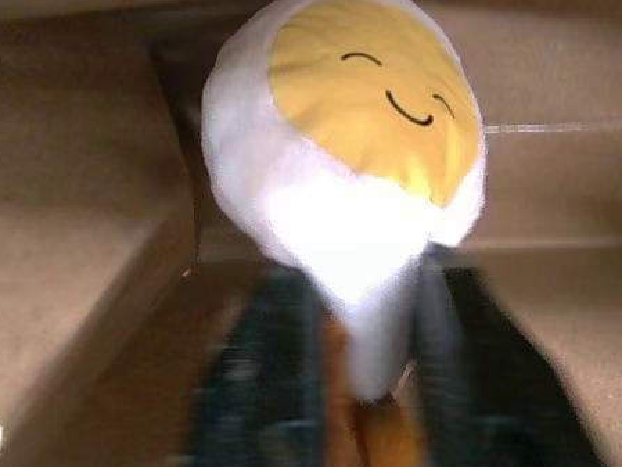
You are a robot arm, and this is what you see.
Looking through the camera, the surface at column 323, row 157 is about 3.4 in away.
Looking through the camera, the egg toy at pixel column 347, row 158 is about 3.4 in away.
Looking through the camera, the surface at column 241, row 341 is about 3.0 in away.
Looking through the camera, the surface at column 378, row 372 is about 3.7 in away.
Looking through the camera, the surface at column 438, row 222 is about 3.8 in away.
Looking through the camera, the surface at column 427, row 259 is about 3.6 in away.
